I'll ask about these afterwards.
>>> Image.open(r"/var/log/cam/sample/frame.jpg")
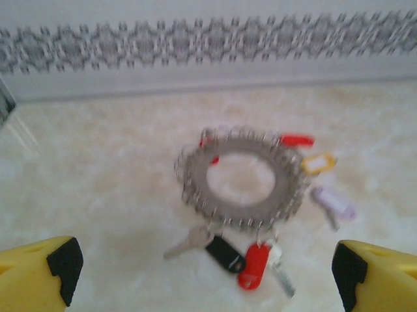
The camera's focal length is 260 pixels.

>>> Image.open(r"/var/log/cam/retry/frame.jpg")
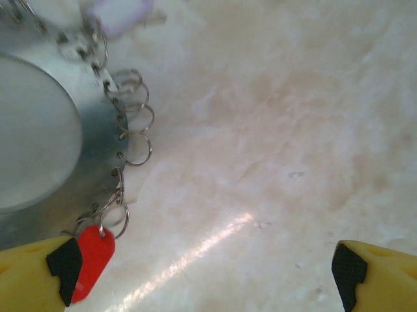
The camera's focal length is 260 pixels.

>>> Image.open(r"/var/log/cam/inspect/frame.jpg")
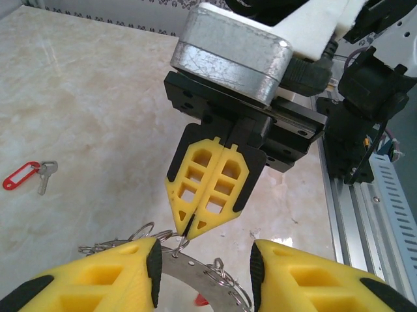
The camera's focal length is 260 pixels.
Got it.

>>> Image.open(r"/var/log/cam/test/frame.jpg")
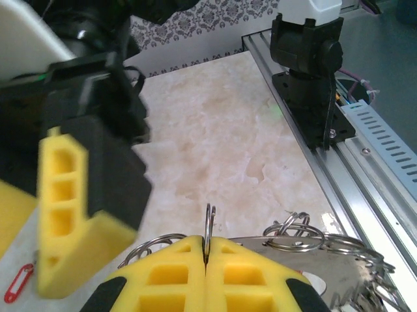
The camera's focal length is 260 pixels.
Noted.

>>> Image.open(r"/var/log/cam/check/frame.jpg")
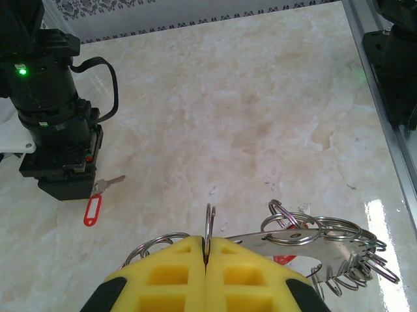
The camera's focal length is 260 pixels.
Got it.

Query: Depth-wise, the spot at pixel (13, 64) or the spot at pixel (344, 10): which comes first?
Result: the spot at pixel (13, 64)
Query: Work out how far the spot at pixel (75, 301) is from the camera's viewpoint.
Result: 297 millimeters
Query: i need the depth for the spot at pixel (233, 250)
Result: 81 millimeters
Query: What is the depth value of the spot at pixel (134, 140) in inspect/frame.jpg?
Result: 398 millimeters
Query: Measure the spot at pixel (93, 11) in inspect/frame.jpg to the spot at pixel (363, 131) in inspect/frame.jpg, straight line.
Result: 713 millimeters
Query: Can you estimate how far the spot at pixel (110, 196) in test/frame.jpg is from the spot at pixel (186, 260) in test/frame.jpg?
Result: 43 millimeters
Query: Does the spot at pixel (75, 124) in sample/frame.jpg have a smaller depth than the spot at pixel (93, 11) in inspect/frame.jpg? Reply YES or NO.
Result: YES
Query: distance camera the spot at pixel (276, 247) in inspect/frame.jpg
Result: 82 millimeters
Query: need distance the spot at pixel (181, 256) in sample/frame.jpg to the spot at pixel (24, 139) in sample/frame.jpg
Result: 299 millimeters
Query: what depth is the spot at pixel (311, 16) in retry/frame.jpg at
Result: 230 millimeters
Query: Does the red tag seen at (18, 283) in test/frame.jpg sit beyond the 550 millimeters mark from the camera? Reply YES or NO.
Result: NO
